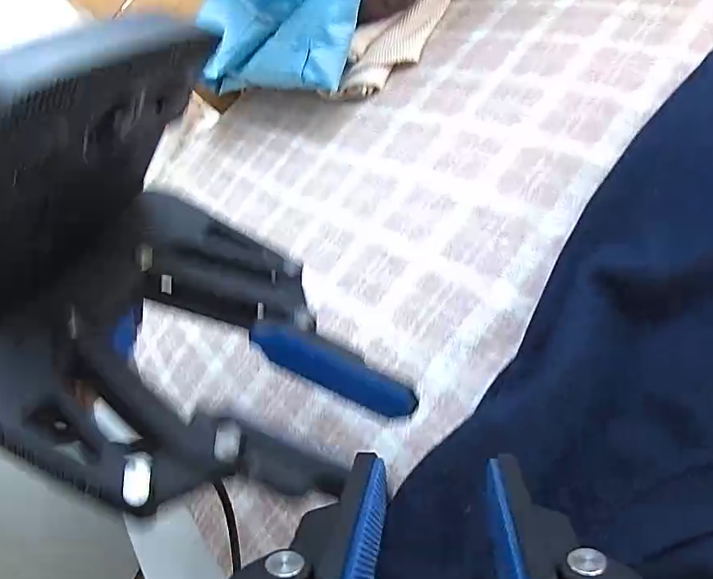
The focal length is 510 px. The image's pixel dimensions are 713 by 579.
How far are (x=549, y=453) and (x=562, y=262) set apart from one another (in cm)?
5.8

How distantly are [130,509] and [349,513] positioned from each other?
0.164 feet

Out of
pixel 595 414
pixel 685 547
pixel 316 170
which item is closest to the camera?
pixel 685 547

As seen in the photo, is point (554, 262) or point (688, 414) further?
point (554, 262)

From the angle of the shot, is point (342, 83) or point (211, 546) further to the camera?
point (342, 83)

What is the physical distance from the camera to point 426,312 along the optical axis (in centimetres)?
18.3

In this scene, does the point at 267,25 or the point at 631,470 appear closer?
the point at 631,470

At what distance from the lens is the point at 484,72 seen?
0.231m

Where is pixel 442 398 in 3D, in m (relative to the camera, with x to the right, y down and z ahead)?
(0.028, 0.036, 0.162)

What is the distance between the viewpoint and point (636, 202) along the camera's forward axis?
135 millimetres

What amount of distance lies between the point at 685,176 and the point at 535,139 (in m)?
0.071

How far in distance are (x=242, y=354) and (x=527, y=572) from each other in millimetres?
202

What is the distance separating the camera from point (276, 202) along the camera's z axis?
305 millimetres

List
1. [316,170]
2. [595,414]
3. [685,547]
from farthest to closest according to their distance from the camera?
[316,170]
[595,414]
[685,547]

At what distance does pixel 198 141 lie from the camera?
0.504m

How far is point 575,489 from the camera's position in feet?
0.374

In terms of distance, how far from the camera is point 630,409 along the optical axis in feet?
0.374

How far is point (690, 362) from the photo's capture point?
0.350 ft

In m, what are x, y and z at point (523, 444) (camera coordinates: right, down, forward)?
(0.045, 0.042, 0.126)

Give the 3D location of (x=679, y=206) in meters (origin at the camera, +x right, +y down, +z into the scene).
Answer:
(0.094, -0.027, 0.125)

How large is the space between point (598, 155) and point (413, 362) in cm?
10.1

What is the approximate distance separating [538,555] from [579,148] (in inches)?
5.90

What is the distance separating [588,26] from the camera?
7.88 inches
